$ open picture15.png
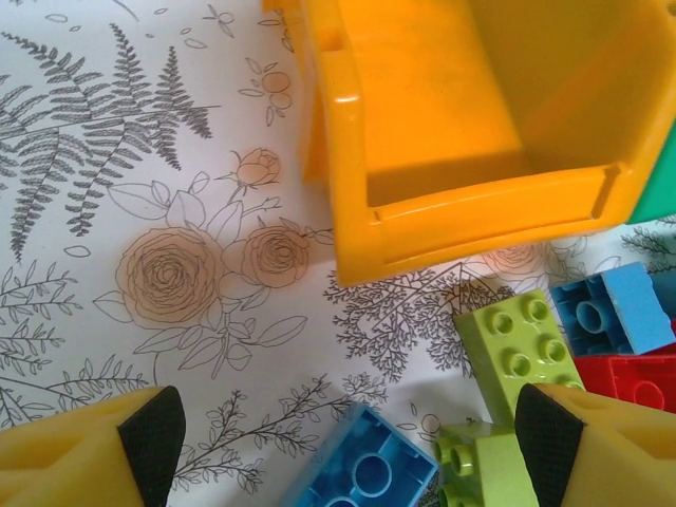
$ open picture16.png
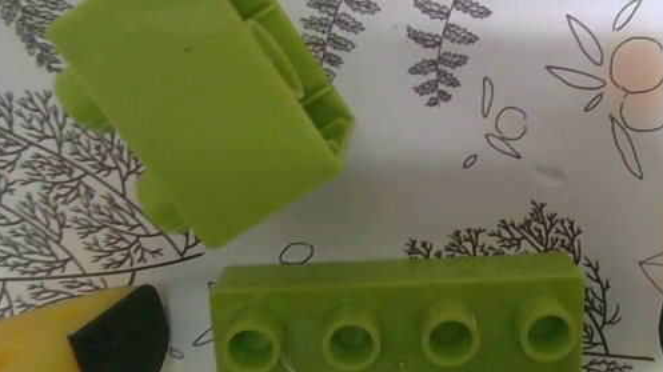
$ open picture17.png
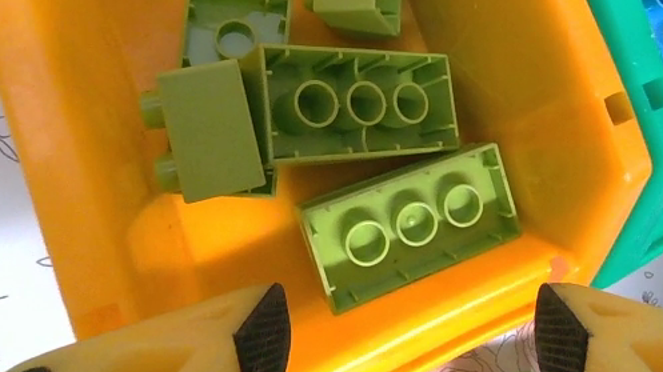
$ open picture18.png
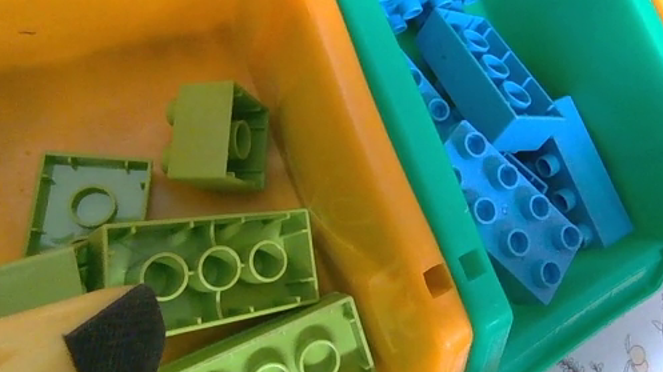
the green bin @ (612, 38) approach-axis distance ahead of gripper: 0.13 metres
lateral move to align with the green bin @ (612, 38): 0.08 metres to the right
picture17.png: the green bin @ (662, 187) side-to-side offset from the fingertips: 0.06 metres to the right
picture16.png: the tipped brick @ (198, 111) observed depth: 0.06 metres
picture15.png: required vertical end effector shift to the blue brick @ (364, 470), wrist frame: 0.05 metres down
